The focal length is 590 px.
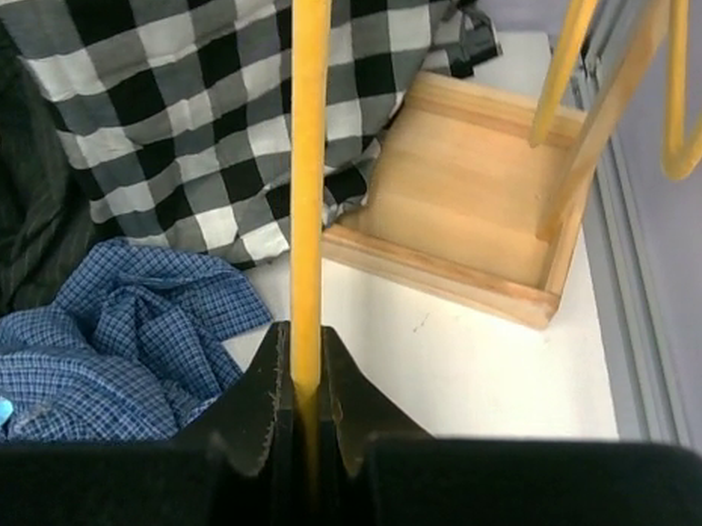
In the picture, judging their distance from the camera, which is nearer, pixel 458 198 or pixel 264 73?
pixel 264 73

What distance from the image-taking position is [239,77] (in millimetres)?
510

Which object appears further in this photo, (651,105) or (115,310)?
(651,105)

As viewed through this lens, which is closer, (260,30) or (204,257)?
(260,30)

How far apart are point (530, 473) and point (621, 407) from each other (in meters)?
0.596

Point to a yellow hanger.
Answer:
(310, 117)

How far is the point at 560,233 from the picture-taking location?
0.581 meters

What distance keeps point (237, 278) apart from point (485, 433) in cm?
27.0

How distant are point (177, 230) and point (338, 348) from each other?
1.672 feet

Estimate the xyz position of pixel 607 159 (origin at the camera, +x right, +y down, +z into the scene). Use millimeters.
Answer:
(305, -123, 721)

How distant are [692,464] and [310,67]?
78mm

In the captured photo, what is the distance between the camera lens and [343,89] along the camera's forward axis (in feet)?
1.949

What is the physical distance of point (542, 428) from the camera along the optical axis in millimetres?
548

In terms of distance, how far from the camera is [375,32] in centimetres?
56.9

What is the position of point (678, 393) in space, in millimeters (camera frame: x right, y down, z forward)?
(318, 127, 593)

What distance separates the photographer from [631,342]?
61.1cm

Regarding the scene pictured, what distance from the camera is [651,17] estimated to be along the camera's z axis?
0.372m

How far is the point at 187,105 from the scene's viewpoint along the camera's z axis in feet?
1.593
